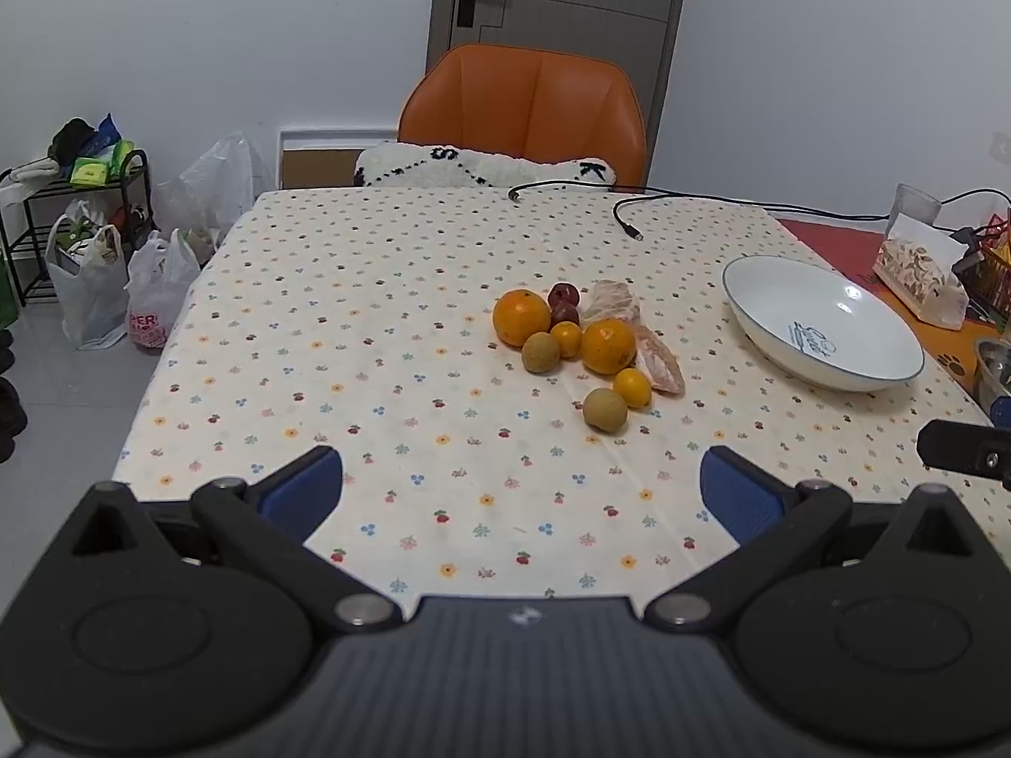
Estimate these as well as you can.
Hey, can you tell me if the orange at [520, 313] is wider than 80mm?
1) No
2) Yes
Answer: 1
Direction check: does moving the white plate at [820, 326] to the orange at [520, 313] mean going left or right in the image?
1) left
2) right
Answer: 1
